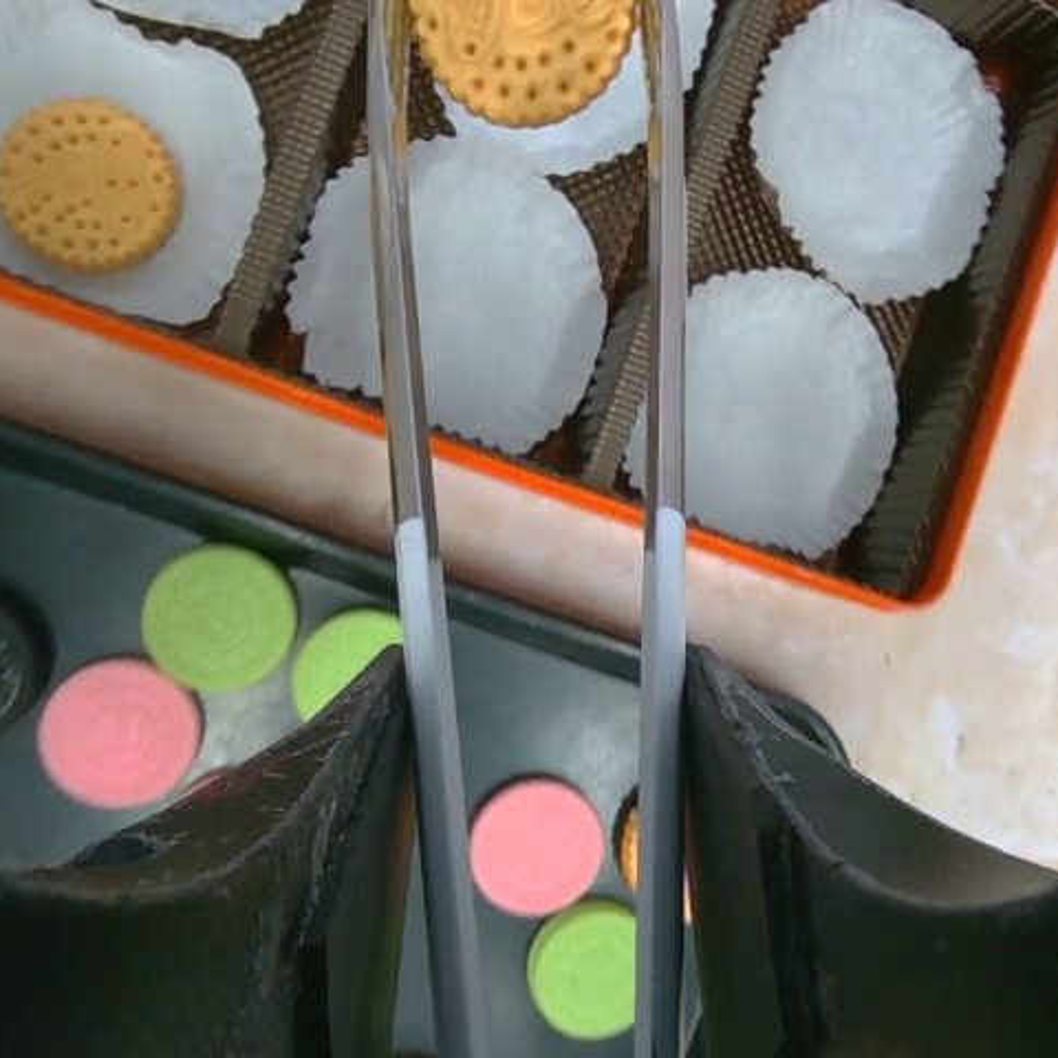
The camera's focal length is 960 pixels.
The arm sets a ruler down so it separates the orange cookie at pixel (89, 188) from the white paper liner at pixel (873, 133). Which side of the ruler is the white paper liner at pixel (873, 133) on in the image, left or right?
[A] left [B] right
Answer: [B] right
Picture this frame reflected across its horizontal center line. On which side of the white paper liner at pixel (873, 133), right or left, does the pink cookie at pixel (122, 721) land?
[A] right [B] left
Answer: [B] left
With a gradient filter shading the upper part of the frame, which of the orange cookie at pixel (89, 188) or the pink cookie at pixel (122, 721) receives heavier shading?
[A] the orange cookie [B] the pink cookie
Answer: [A] the orange cookie
To move the orange cookie at pixel (89, 188) away from the middle of the image, do I slide it right or left?
[A] right [B] left
Answer: [B] left
